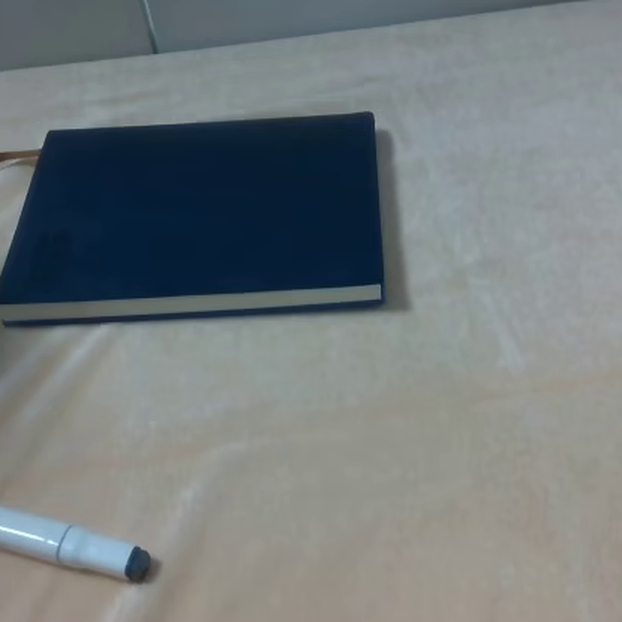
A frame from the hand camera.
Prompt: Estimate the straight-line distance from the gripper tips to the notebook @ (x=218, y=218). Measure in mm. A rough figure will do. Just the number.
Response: 412

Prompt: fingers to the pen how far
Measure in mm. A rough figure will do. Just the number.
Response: 299

